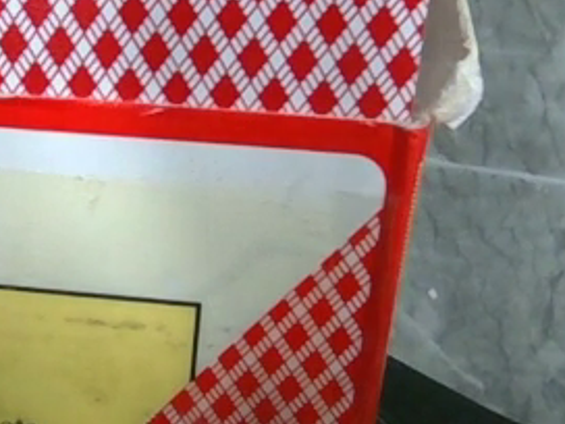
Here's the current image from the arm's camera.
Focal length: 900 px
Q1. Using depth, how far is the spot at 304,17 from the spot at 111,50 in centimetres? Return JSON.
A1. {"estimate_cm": 1.6}

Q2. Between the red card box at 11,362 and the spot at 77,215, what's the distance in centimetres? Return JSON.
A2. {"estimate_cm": 1.6}

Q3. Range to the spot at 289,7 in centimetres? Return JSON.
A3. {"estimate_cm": 7.3}

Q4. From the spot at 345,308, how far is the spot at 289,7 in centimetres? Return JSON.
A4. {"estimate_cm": 2.6}

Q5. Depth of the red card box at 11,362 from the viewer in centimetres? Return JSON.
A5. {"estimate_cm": 7.9}

